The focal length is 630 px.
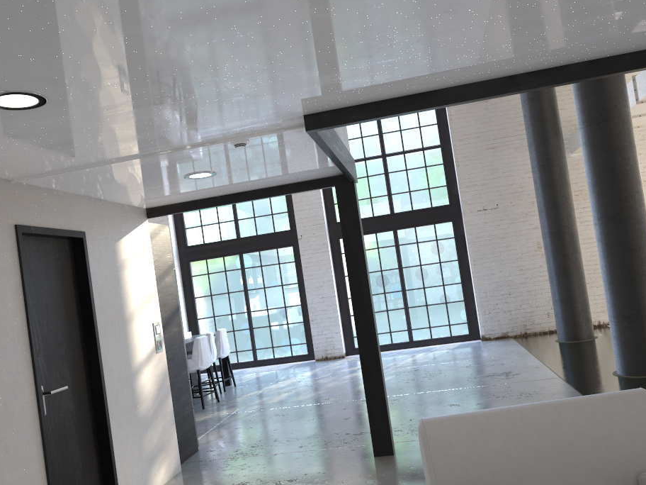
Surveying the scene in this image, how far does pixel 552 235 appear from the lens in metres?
9.67

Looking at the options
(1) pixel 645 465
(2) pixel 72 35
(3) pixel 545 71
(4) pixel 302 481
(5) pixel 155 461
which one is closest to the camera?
(2) pixel 72 35

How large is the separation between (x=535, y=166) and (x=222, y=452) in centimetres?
666

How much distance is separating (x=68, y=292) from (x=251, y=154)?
61.3 inches

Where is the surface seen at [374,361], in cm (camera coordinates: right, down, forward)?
(41, 95, 497)

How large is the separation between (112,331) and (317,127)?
2378 millimetres

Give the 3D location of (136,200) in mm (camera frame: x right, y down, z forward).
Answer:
(-1486, -335, 4988)

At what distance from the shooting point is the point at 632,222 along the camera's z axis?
21.5 feet

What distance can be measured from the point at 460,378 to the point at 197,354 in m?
3.41

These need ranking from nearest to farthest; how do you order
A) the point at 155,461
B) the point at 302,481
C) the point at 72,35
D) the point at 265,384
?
the point at 72,35
the point at 302,481
the point at 155,461
the point at 265,384

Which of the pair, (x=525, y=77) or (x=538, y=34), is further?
(x=525, y=77)

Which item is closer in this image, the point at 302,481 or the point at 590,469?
the point at 590,469

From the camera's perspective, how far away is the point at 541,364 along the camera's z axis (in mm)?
7976

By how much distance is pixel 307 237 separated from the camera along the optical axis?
11691 mm

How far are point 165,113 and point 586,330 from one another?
837cm

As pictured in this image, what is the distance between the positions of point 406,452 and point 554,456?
2.58 m

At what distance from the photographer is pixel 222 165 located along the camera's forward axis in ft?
13.6

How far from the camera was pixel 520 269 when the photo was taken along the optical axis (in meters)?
11.1

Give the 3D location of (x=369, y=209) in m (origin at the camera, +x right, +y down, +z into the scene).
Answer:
(0.87, -0.62, 11.85)

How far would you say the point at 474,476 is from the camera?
249cm

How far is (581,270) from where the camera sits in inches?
379

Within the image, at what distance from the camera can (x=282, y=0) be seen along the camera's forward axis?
191 centimetres

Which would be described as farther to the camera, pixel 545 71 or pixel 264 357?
pixel 264 357
